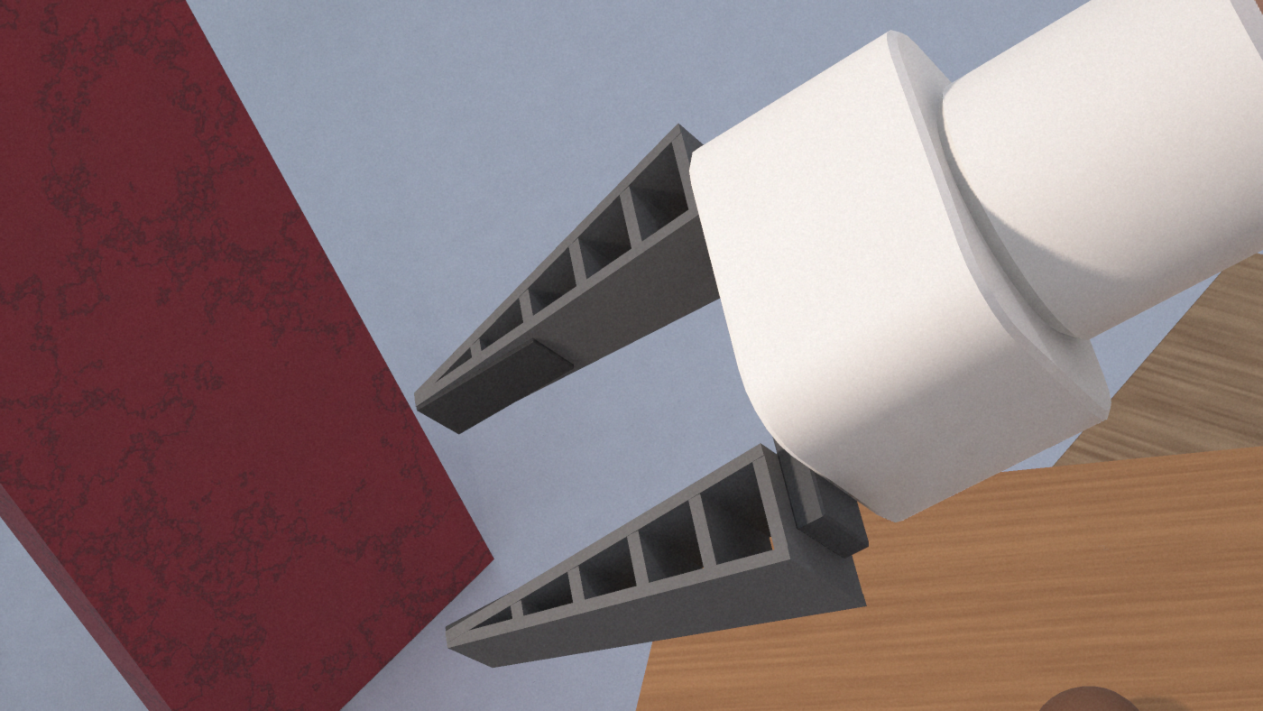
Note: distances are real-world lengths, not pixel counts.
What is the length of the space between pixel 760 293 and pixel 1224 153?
0.260 ft

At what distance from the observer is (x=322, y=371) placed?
6.455ft

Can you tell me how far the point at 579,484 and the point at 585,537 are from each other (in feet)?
0.302

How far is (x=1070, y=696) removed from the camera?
0.614 meters

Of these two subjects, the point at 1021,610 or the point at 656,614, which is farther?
the point at 1021,610

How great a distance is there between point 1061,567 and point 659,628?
0.388 metres

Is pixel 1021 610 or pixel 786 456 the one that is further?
pixel 1021 610

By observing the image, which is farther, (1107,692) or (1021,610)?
(1021,610)

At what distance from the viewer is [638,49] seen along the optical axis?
301.3 cm

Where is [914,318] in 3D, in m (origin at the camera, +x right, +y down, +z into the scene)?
(0.046, -0.006, 0.309)

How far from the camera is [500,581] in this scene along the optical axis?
217.9cm

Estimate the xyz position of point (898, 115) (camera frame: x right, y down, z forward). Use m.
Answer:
(0.045, -0.041, 0.325)

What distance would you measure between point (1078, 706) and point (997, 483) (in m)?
0.156

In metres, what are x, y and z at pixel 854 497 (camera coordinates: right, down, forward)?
(0.040, 0.025, 0.340)

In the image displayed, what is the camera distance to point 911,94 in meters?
0.326

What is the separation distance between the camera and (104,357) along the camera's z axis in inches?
70.46

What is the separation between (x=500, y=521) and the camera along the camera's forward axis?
88.89 inches

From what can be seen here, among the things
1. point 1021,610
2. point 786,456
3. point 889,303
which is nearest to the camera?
point 889,303

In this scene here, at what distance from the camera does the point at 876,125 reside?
0.327 metres

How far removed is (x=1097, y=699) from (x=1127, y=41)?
350mm

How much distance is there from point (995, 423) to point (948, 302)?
3.1cm

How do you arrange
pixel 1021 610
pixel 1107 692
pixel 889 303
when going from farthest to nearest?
pixel 1021 610, pixel 1107 692, pixel 889 303

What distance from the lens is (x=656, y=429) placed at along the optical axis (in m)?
2.290
